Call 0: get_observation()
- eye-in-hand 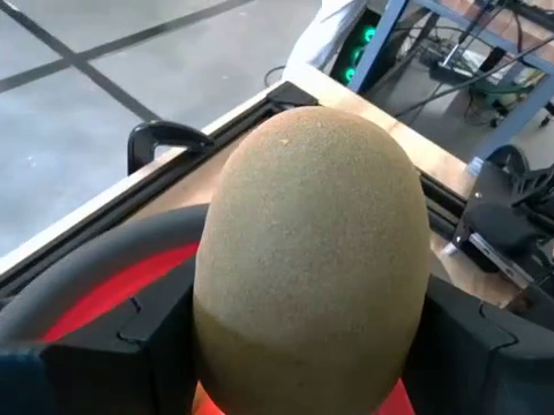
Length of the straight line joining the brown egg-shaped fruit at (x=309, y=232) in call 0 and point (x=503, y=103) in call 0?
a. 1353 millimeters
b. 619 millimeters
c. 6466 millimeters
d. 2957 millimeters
d
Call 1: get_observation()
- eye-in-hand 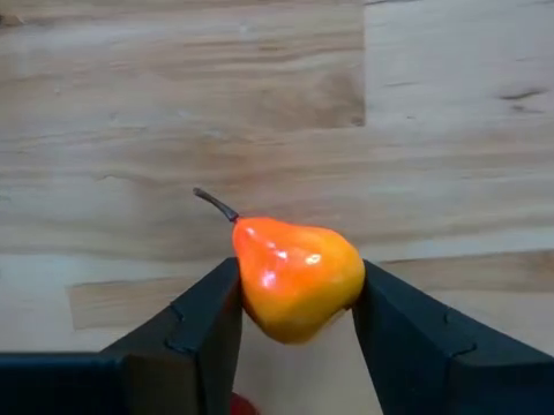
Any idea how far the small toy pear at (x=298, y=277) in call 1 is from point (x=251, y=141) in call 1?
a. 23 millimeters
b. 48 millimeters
b
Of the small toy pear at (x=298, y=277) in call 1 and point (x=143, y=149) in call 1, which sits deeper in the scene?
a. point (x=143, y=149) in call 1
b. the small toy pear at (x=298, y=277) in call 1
a
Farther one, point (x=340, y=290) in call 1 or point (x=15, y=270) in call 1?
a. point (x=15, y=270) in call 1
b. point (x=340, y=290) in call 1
a
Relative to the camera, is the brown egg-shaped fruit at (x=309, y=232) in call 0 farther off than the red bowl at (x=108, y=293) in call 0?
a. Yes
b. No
b
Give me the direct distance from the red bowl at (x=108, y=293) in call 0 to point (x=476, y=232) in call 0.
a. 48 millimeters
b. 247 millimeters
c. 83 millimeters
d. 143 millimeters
b
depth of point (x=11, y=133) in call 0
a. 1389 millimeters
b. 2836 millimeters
a
